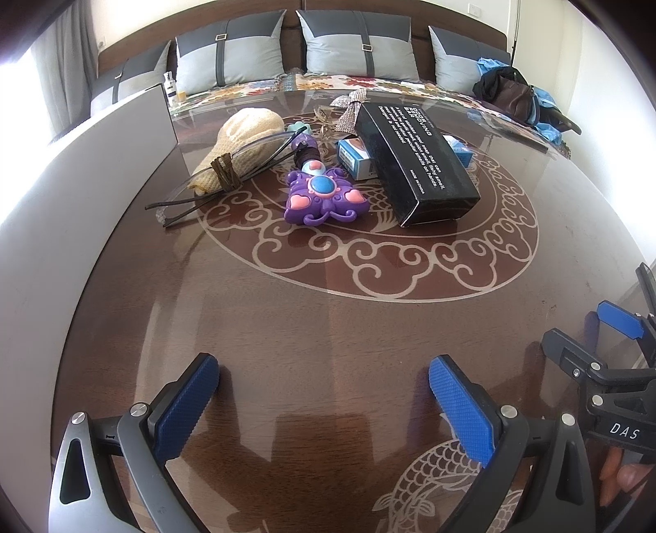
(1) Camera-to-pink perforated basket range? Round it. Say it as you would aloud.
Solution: pink perforated basket not visible
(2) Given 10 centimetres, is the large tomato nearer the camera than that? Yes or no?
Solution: large tomato not visible
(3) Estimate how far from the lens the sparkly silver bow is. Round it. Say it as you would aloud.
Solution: twenty centimetres
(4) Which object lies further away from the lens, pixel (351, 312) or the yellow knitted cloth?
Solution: the yellow knitted cloth
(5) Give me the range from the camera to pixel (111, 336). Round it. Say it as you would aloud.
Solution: twelve centimetres
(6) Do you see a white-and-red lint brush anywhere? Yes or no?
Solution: no
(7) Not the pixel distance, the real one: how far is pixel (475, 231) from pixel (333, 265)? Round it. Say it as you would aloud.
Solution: twelve centimetres
